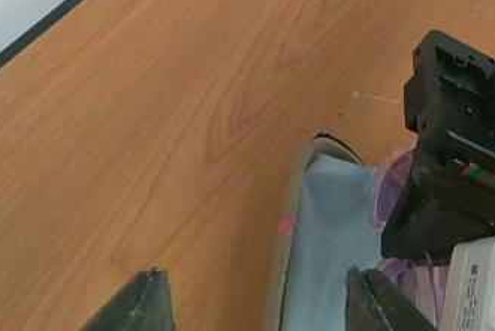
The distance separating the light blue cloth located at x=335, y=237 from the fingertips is 22.6 cm.
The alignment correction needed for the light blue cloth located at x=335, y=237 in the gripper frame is 4.3 cm right and 12.9 cm down.
